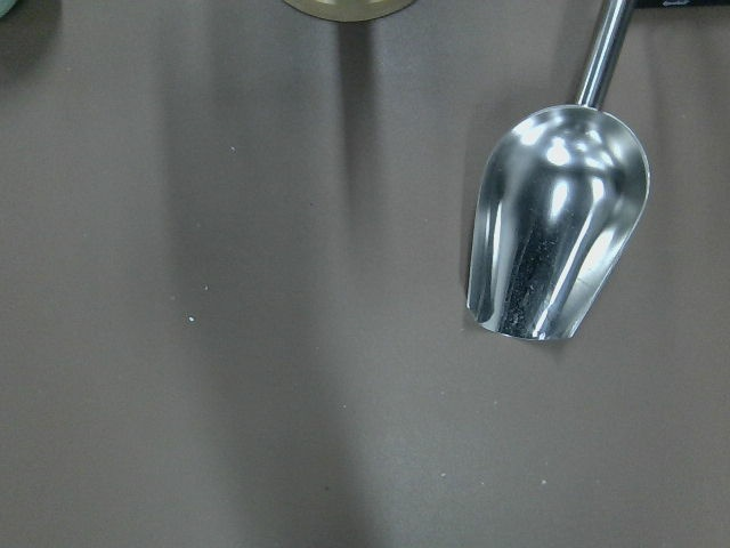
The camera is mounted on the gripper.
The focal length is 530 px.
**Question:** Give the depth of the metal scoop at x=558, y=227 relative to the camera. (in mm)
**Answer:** 314 mm

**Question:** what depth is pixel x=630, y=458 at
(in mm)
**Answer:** 347 mm

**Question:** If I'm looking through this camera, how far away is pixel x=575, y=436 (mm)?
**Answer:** 348 mm

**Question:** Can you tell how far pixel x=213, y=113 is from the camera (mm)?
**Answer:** 350 mm

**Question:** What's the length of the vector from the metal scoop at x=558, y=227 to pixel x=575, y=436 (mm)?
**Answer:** 141 mm

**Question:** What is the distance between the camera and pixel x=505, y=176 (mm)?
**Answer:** 313 mm

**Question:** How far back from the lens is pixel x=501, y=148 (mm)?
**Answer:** 312 mm

